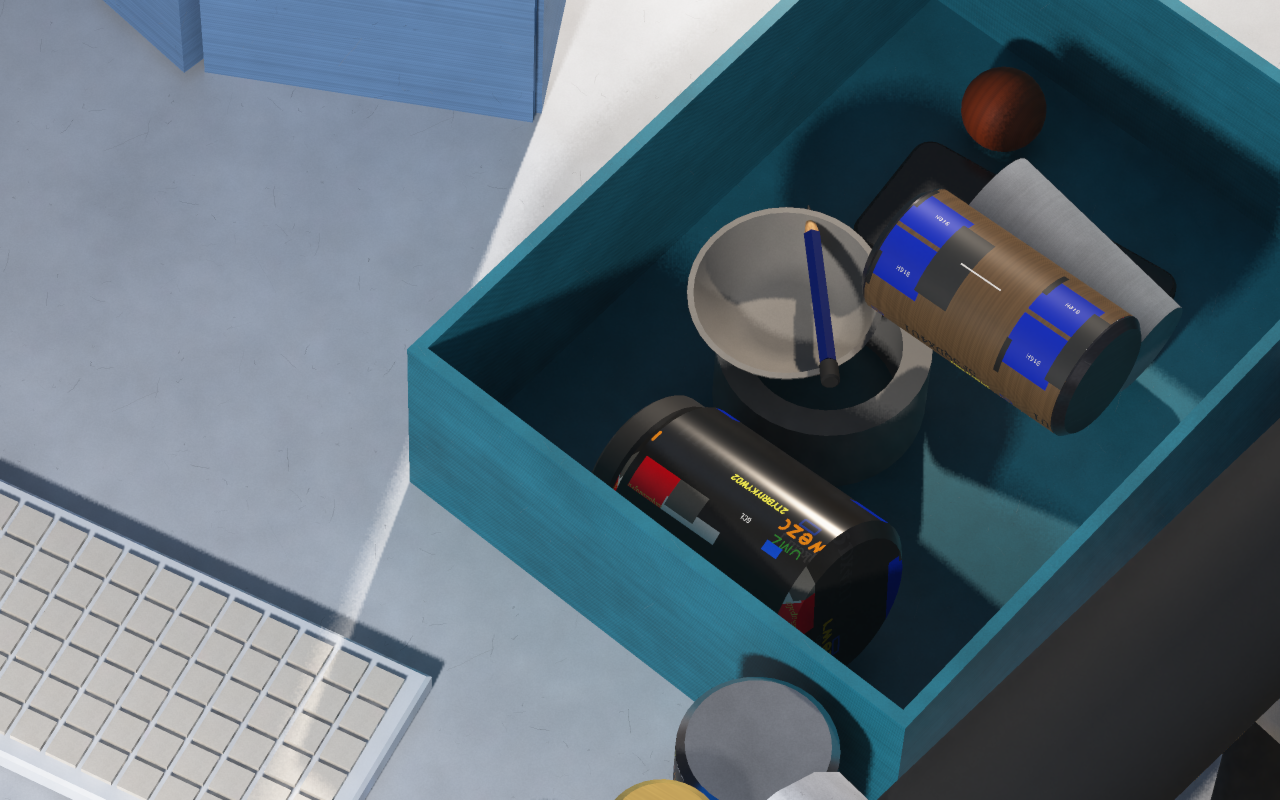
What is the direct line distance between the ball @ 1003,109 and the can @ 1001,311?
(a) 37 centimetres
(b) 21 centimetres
b
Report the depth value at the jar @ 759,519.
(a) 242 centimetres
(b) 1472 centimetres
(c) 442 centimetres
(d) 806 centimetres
a
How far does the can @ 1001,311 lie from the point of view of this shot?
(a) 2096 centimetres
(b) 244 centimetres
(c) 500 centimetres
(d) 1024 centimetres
b
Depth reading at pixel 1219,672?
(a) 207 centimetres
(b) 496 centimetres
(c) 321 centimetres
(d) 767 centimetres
a
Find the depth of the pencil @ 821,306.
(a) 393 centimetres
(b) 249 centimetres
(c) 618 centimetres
b
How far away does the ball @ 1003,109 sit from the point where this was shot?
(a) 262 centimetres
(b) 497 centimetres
a
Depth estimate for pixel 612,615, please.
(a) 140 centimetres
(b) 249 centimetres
b
